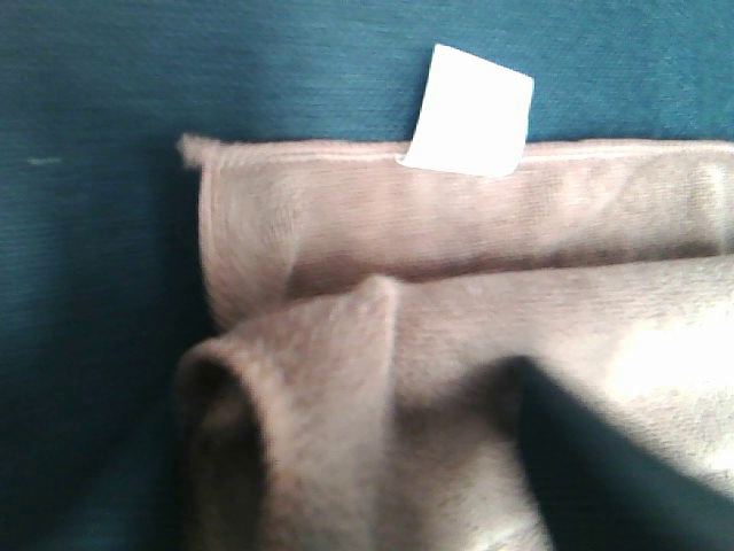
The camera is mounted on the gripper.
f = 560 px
please estimate depth for the towel at <460, 299>
In centimetres, please. Just the number. -> 11
depth from camera for point <247, 36>
In centimetres, please. Just the number. -> 12
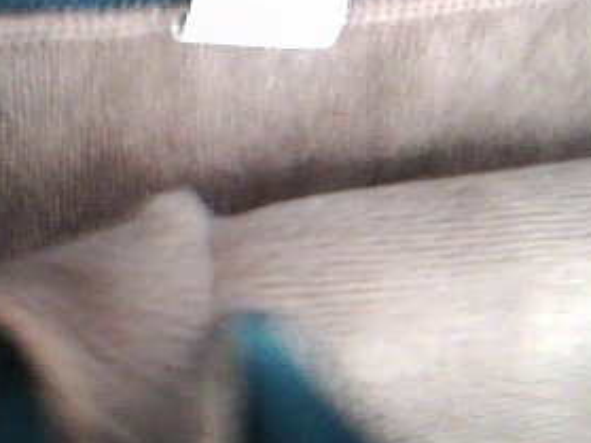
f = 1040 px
please estimate depth for point <215, 136>
In centimetres, please. Just the number. -> 18
depth from camera for point <399, 39>
In centimetres, please. Just the number. -> 20
